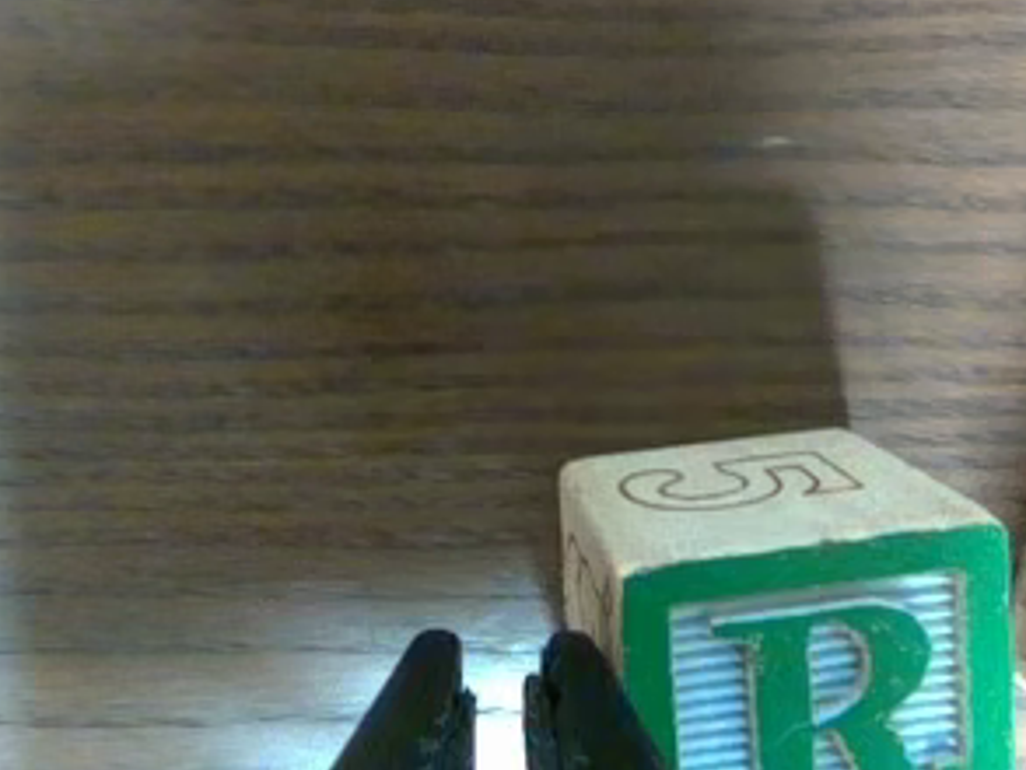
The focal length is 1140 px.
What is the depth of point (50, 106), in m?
0.104
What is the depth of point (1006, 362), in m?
0.115
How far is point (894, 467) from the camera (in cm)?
9.9
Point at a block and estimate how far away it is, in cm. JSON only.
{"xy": [782, 572], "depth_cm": 8.4}
